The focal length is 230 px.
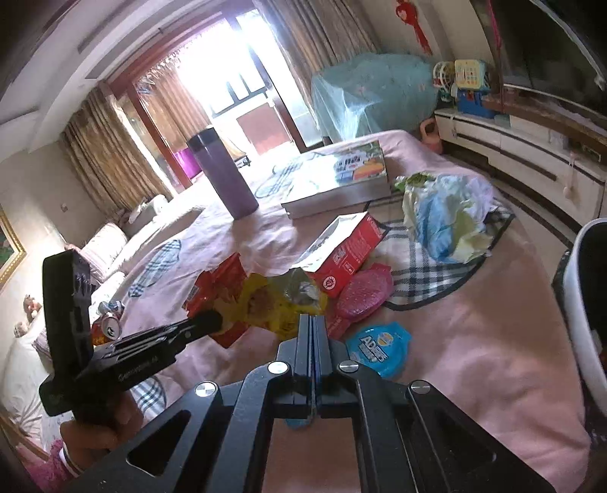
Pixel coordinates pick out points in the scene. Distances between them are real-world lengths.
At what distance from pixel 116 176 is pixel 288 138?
251.1cm

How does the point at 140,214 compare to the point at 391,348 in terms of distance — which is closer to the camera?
the point at 391,348

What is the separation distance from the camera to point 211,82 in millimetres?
2586

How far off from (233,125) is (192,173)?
0.981 meters

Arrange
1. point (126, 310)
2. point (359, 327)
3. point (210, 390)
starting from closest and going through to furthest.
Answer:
point (210, 390) → point (359, 327) → point (126, 310)

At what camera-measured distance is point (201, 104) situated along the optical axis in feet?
8.935

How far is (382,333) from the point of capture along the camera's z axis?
0.150 m

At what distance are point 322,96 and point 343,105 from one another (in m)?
0.370

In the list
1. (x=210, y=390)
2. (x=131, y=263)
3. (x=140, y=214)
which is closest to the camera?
(x=210, y=390)

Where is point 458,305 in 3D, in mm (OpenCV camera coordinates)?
(114, 34, 149)

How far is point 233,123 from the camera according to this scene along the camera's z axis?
3.059 m

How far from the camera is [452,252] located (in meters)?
0.157

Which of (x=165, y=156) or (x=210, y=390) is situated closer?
(x=210, y=390)

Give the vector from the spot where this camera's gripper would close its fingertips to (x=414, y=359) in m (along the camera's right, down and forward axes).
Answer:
(0.071, 0.031, 0.009)

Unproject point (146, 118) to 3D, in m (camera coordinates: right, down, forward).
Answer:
(-1.742, -1.527, 1.707)

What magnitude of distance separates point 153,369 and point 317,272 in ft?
0.462

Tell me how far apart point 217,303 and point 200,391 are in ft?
0.414

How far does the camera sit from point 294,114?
2.067 meters

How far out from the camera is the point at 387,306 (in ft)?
0.588

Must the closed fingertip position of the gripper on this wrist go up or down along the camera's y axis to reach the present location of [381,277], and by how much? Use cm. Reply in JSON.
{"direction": "up", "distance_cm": 2.2}

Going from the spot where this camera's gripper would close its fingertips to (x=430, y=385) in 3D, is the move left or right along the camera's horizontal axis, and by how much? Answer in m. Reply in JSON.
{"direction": "right", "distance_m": 0.041}

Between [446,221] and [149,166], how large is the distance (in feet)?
8.719

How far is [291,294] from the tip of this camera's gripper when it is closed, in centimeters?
3.8

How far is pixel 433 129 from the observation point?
1.203 meters

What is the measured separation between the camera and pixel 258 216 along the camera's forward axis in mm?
410

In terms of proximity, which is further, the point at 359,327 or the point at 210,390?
the point at 359,327

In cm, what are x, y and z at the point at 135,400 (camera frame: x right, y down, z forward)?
(-22.4, 18.2, 19.9)
